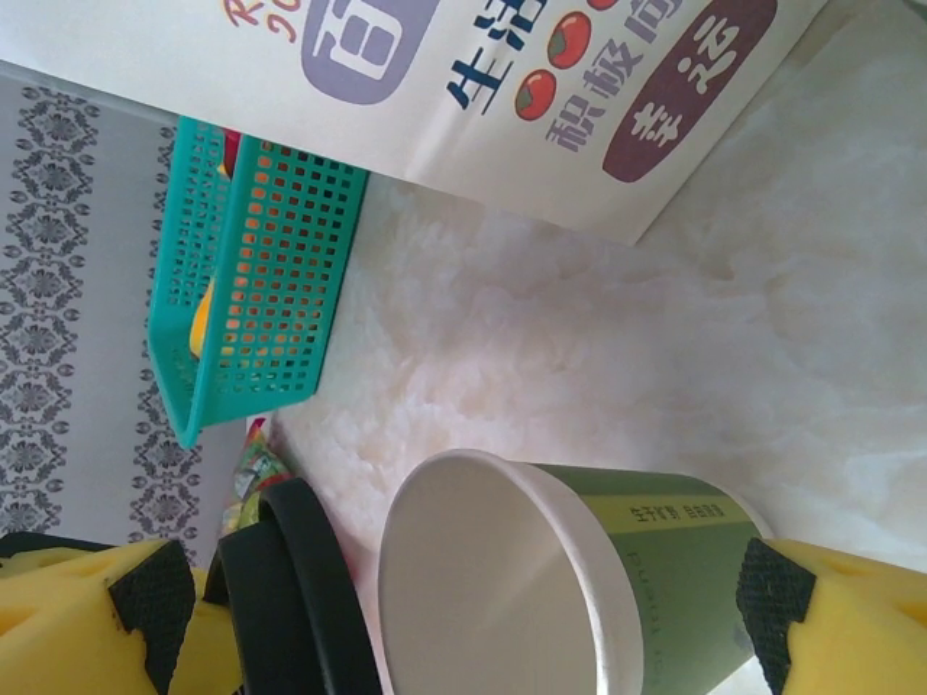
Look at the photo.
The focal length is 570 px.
From the camera's view, a person staring at the cup at [652, 536] hears 'look at the lid at [297, 594]'. Which way do they turn, left or right?
left

If this picture were projected onto a translucent screen, which side would the cup at [652, 536] be on for someone watching from behind it: left or right?
left

